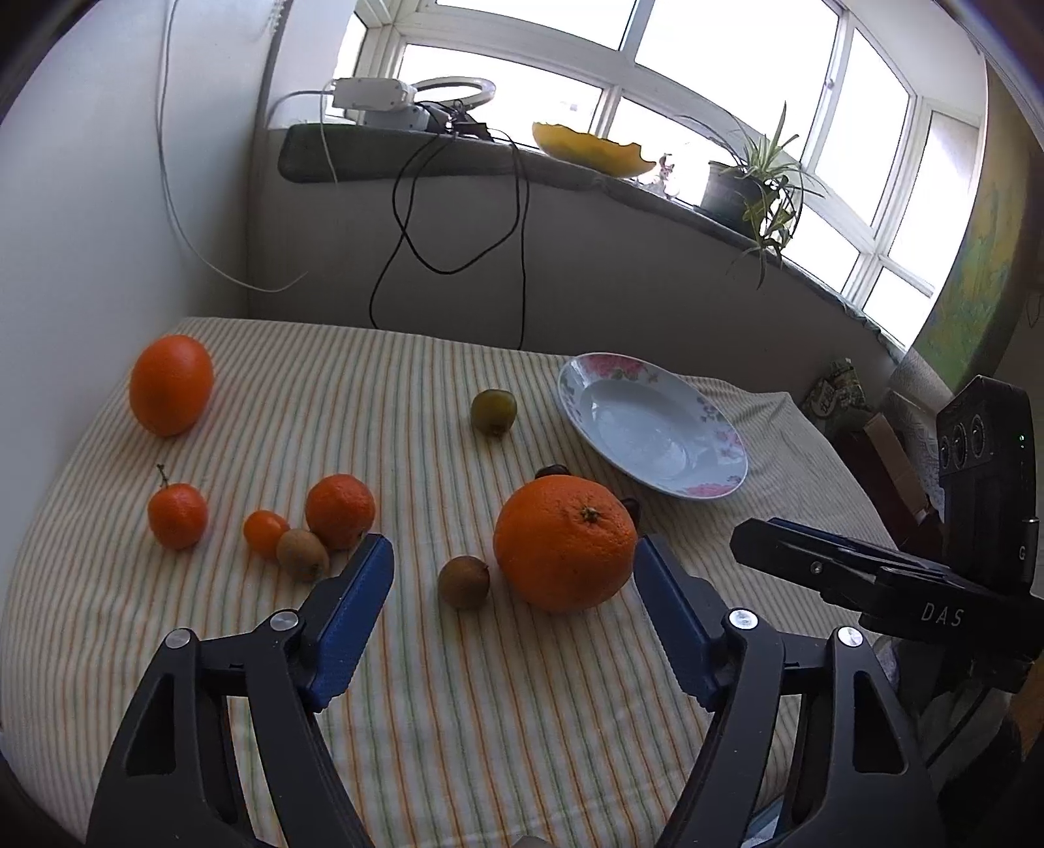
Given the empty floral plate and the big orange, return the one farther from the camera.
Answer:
empty floral plate
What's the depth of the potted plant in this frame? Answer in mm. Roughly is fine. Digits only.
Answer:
446
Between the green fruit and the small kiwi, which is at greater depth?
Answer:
green fruit
